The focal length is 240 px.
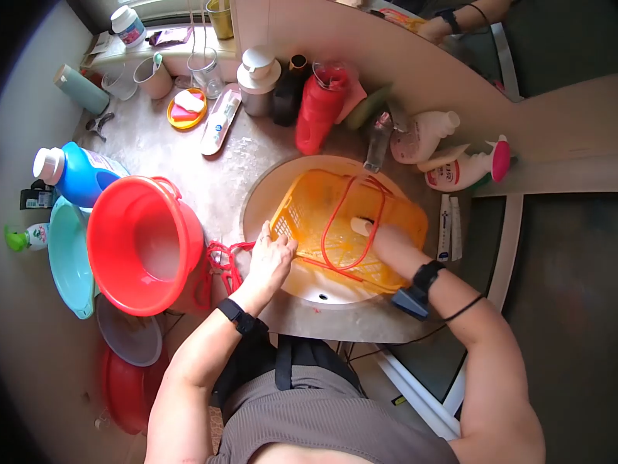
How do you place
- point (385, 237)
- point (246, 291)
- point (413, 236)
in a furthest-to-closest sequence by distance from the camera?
point (413, 236) → point (385, 237) → point (246, 291)

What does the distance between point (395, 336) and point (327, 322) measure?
192mm

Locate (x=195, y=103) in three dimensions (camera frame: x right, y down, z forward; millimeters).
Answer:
(-257, -279, 425)

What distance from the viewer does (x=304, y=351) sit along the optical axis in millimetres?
499

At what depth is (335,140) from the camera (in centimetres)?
52.6

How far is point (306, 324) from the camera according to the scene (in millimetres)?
525

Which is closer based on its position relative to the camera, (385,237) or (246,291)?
(246,291)

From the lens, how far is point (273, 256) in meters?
0.433

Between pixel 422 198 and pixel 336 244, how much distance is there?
0.864 ft

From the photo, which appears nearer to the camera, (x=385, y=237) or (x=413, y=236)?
(x=385, y=237)

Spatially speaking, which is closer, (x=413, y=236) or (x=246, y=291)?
(x=246, y=291)

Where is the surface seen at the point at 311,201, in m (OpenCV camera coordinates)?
(0.007, -0.080, 0.634)

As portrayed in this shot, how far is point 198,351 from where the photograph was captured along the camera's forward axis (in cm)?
28.9

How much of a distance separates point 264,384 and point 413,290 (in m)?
0.324

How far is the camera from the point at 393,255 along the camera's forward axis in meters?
0.421

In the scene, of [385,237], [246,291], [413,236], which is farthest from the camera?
[413,236]

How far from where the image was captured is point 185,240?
0.999ft

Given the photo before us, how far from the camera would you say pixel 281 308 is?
51.1 centimetres

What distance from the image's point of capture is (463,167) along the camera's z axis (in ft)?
1.339

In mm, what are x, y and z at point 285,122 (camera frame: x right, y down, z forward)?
(-55, -233, 469)

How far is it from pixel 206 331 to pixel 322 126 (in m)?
0.376

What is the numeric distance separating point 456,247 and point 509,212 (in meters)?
0.184

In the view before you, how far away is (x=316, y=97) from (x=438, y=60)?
258 millimetres
